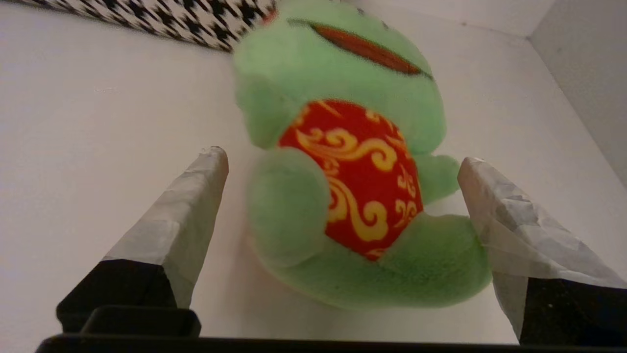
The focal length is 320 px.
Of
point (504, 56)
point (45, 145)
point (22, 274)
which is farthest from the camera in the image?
point (504, 56)

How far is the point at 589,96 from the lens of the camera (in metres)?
0.328

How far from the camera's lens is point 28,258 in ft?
0.505

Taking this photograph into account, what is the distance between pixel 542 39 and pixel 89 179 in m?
0.524

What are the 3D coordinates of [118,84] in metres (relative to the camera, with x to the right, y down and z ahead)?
(-0.154, -0.073, 0.244)

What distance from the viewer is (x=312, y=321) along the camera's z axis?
0.161 m

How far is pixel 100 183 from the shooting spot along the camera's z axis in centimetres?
18.7

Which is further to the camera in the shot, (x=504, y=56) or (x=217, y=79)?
(x=504, y=56)

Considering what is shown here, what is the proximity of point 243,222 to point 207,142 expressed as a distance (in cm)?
7.0

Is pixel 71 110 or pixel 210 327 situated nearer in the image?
pixel 210 327

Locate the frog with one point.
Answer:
[338, 74]

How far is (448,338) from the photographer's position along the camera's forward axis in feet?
0.550

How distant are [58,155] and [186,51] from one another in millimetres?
143

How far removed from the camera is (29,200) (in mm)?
172

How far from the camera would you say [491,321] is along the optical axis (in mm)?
176

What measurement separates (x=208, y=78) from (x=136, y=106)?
6.3 cm

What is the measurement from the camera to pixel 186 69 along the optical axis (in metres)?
0.270

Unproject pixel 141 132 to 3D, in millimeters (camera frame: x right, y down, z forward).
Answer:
(-121, -31, 217)
